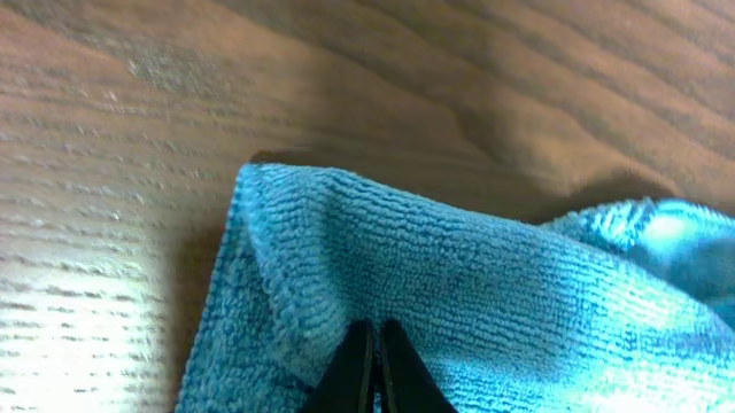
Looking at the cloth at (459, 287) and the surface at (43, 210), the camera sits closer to the surface at (43, 210).
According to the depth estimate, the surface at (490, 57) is 106 millimetres from the camera.
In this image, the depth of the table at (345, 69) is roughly 93 millimetres.
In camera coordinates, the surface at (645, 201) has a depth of 124 millimetres.
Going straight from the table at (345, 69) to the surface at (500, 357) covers 85 millimetres.
